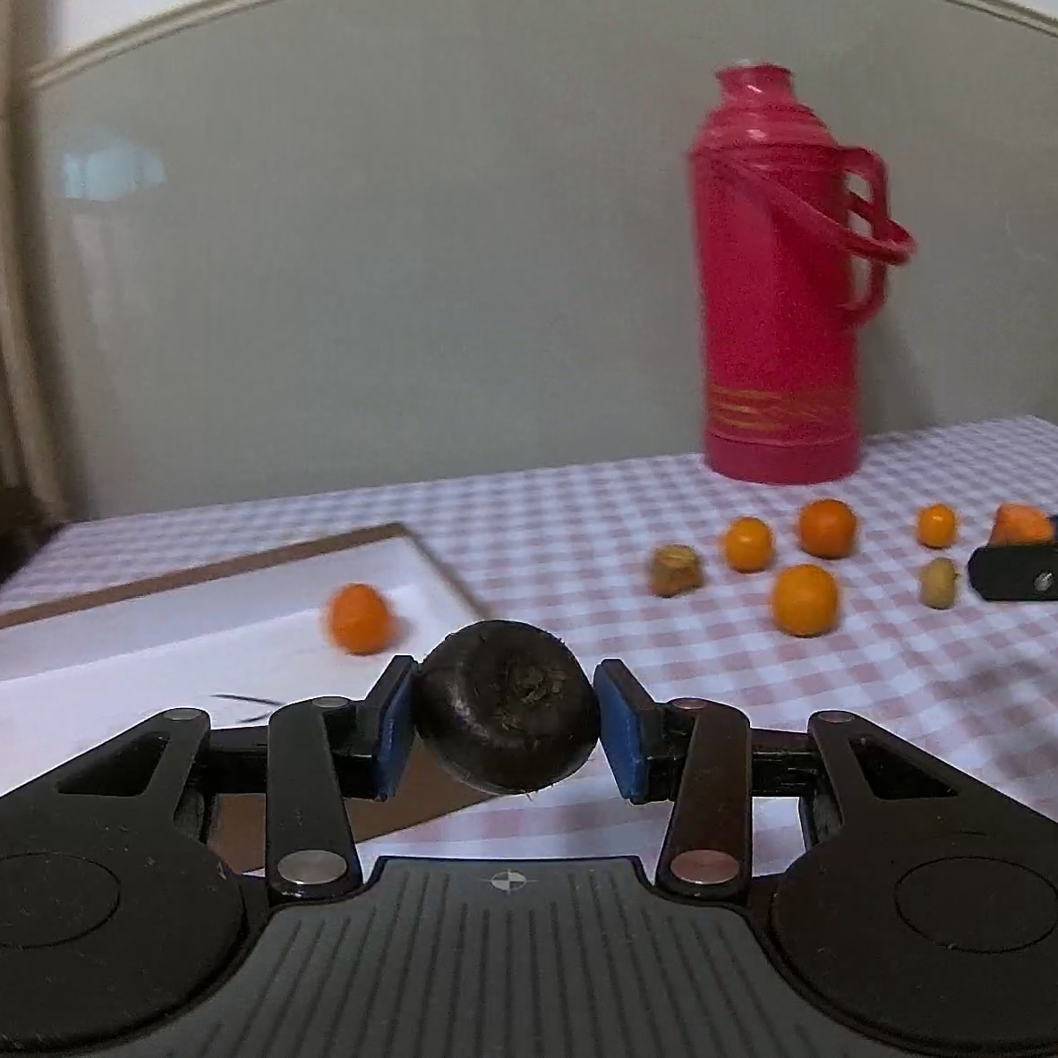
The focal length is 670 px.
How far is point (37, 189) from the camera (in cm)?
55.9
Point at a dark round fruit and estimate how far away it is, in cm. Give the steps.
Location: (507, 708)
Edges: (459, 630), (548, 785)
Size in the image = √((548 - 459)² + (785 - 630)²) = 179 px
Physical size ≈ 3.8 cm
Distance from the camera = focal length · physical size / size in the image = 670 · 3.8 / 179 = 14.2 cm
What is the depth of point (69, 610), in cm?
34.2
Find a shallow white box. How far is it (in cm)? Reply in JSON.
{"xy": [9, 696], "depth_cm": 31.6}
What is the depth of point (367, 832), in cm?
22.6
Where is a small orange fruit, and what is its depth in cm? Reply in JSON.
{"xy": [805, 591], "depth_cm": 31.4}
